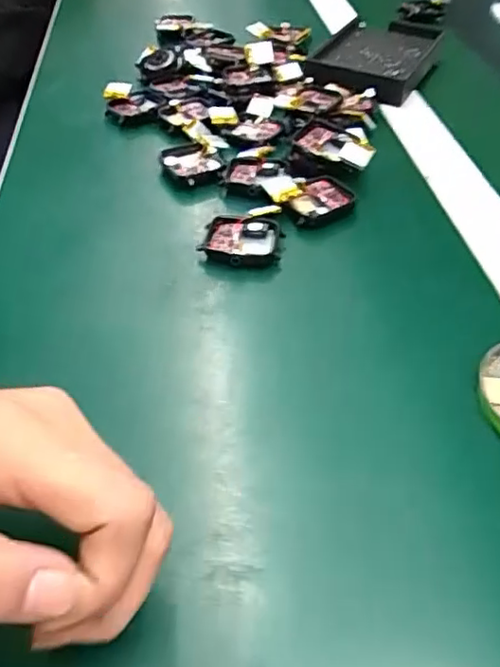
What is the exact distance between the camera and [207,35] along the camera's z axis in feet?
1.847

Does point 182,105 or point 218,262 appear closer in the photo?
point 218,262

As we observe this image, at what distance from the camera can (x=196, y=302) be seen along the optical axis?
326 mm

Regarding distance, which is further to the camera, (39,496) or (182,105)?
(182,105)

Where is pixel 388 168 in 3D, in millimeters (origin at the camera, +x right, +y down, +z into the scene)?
(101, -122, 426)

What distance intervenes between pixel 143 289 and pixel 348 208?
0.140 m

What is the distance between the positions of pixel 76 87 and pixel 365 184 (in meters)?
0.299

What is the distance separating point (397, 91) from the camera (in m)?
0.478

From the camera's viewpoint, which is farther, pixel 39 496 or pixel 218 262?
pixel 218 262

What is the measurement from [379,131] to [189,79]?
17.1cm

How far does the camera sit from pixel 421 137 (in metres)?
0.482

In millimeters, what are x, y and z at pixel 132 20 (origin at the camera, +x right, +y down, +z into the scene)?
(-163, -434, 784)

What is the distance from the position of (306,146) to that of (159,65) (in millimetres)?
190

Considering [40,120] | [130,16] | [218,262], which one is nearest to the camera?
[218,262]

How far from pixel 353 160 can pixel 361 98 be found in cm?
11.9

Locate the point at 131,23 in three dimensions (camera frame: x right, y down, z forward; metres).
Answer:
(-0.163, -0.426, 0.777)

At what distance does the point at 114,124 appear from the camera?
46.3 centimetres

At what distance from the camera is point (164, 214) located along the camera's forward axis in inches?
15.03

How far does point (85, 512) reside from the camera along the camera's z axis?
15.5 cm

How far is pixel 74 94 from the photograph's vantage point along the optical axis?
0.526 metres

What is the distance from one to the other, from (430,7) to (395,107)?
0.834 feet

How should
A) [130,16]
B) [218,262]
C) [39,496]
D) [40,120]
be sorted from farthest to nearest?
[130,16] > [40,120] > [218,262] > [39,496]

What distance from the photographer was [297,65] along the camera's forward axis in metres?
0.498
